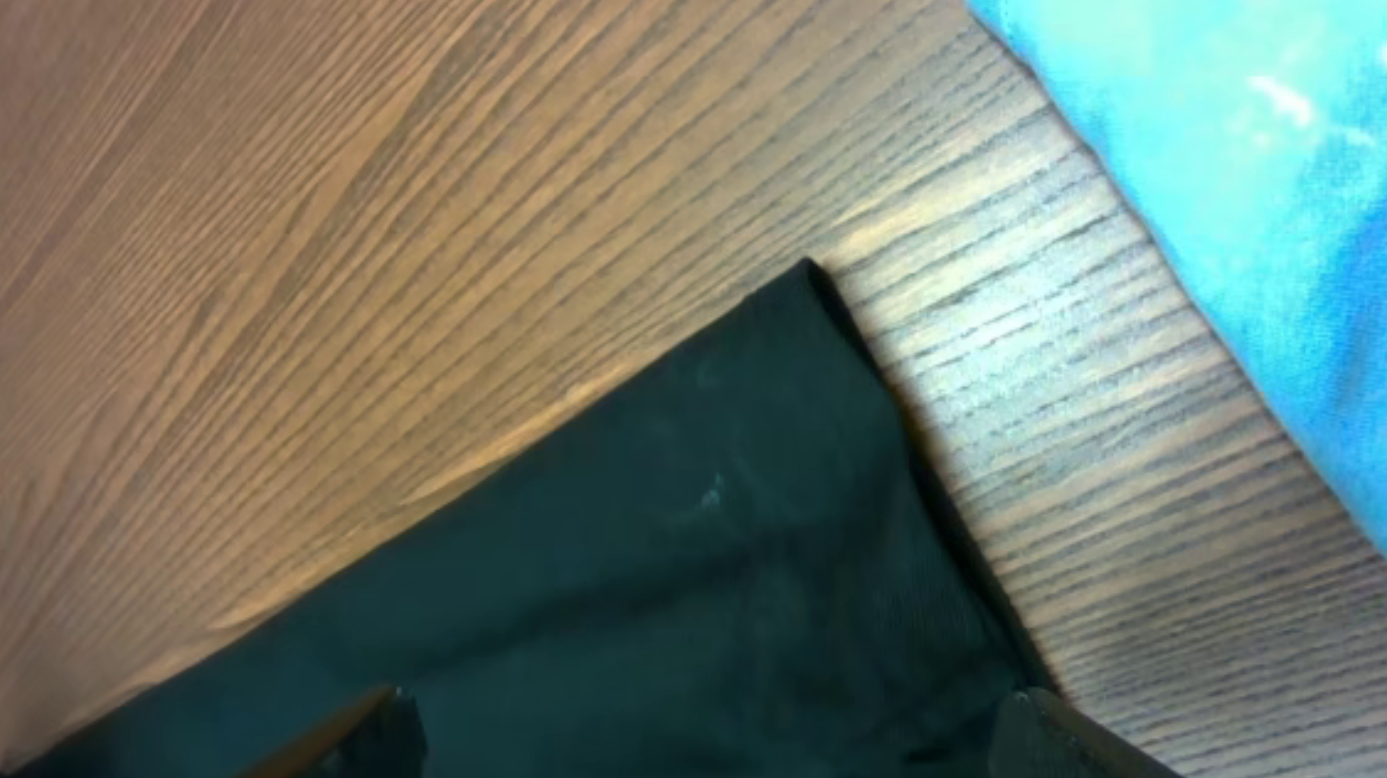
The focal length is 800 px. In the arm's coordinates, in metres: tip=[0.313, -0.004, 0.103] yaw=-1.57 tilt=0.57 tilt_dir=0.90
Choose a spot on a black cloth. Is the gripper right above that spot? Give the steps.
Black cloth: pixel (693, 629)
Spot straight below the gripper: (888, 571)
Offset right in the image: about -0.055 m
Offset up in the image: about -0.025 m
Image right, in the arm's axes = (cos(yaw), sin(yaw)) = (cos(-1.57), sin(-1.57)) = (0.001, -1.000)
Image up, in the arm's axes = (-sin(yaw), cos(yaw)) = (1.000, 0.001)
Move = offset right * image right + offset up * image up = -0.055 * (0.001, -1.000) + (-0.025) * (1.000, 0.001) = (-0.025, 0.055) m
Goal = tip + move = (0.313, -0.004) + (-0.025, 0.055) = (0.288, 0.051) m
Length of the move = sqrt((-0.025)^2 + 0.055^2) = 0.060 m
Lined up (within 0.02 m)? 0.060 >= 0.02, so no
